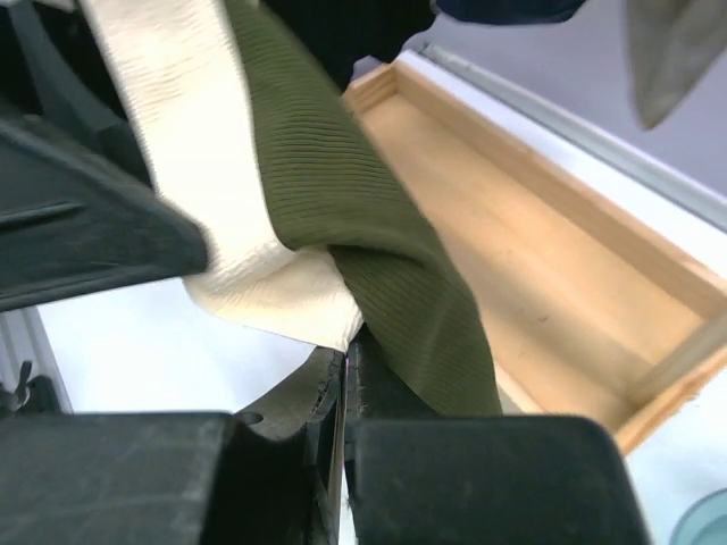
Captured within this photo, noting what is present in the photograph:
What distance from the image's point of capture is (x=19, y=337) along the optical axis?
0.560 metres

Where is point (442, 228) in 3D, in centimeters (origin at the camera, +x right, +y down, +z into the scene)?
(9.4, -5.8, 55.0)

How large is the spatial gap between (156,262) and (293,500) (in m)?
0.071

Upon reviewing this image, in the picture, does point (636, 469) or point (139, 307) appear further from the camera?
point (139, 307)

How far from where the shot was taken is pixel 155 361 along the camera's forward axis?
51.5 centimetres

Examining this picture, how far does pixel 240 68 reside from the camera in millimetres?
127

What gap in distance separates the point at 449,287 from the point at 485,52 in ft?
2.231

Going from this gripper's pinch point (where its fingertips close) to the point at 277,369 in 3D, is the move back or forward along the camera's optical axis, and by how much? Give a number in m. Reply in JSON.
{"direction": "forward", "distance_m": 0.339}

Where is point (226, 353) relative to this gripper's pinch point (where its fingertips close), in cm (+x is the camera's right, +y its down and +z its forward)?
(-15.2, 6.9, 35.8)

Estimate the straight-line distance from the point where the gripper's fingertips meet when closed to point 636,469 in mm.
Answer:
375

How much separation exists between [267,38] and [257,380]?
0.409 metres

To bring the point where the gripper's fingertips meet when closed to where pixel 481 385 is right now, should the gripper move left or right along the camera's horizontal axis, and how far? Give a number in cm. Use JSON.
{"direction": "right", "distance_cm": 4.4}

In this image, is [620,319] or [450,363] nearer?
[450,363]

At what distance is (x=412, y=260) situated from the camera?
0.127m

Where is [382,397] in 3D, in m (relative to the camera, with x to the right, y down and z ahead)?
(0.003, 0.023, 0.085)

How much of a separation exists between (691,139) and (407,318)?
0.567m

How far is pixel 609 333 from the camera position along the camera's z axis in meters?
0.453

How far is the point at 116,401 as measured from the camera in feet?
1.627

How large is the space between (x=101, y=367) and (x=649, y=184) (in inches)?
27.59

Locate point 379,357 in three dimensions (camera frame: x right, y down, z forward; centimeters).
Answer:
(0.3, 2.0, 11.2)

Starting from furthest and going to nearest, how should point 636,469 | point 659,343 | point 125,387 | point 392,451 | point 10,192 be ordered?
point 125,387 > point 659,343 > point 636,469 > point 10,192 > point 392,451

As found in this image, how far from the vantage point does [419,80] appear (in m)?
0.630

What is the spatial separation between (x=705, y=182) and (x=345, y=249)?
0.596m

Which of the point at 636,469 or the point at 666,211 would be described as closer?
the point at 636,469

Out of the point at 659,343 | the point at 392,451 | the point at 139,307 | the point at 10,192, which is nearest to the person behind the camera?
the point at 392,451

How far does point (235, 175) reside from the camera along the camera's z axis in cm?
12.0

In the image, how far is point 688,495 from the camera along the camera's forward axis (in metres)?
0.376
